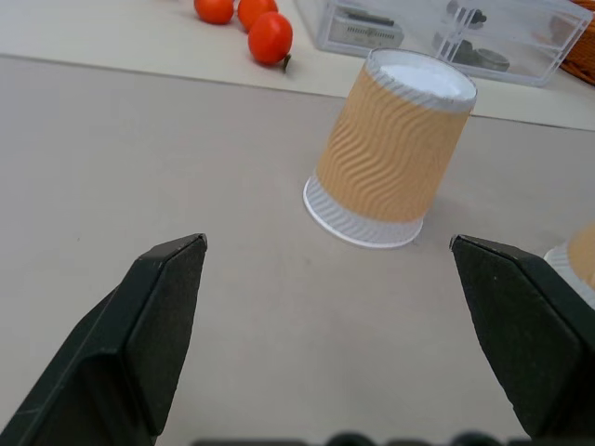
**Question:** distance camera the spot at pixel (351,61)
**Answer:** Approximately 403 mm.

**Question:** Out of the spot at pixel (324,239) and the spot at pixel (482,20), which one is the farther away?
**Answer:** The spot at pixel (482,20).

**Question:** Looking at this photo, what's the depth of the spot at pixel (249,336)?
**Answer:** Approximately 146 mm.

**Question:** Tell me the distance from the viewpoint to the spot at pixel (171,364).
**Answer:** Approximately 74 mm.

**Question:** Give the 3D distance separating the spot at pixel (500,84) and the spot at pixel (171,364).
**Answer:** Approximately 515 mm.

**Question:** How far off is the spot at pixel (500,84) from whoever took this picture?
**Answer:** Approximately 455 mm.

